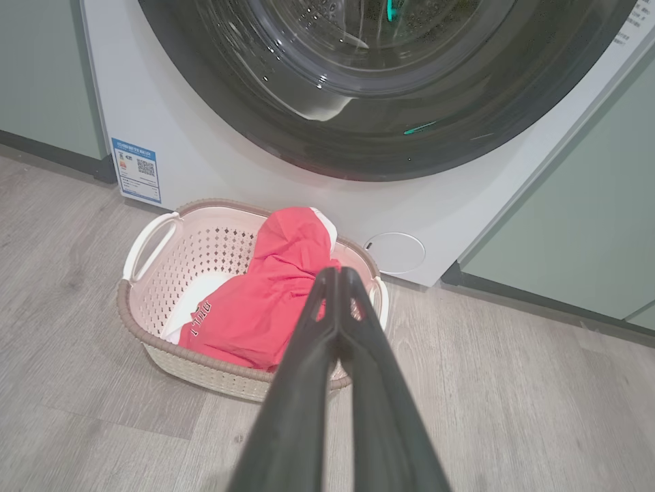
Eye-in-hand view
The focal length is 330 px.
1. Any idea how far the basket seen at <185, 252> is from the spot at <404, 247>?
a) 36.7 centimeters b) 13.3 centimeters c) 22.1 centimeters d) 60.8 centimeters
a) 36.7 centimeters
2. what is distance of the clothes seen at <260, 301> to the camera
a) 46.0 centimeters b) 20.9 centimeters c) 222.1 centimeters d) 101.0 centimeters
a) 46.0 centimeters
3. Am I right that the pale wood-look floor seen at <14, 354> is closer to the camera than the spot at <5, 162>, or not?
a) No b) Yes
b) Yes
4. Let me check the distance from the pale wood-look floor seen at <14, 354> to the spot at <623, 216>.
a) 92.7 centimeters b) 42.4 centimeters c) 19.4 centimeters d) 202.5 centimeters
a) 92.7 centimeters
